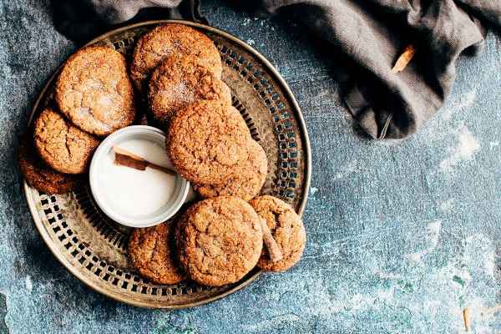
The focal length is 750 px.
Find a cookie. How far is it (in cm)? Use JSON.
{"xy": [220, 240], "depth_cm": 64.4}
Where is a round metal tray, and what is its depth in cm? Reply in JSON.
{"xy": [109, 238], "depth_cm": 68.2}
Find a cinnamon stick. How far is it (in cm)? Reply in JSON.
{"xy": [137, 161], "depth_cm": 65.0}
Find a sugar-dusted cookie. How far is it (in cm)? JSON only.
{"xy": [96, 91], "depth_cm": 64.1}
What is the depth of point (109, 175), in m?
0.650
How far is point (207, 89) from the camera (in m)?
0.643
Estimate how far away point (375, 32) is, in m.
0.718
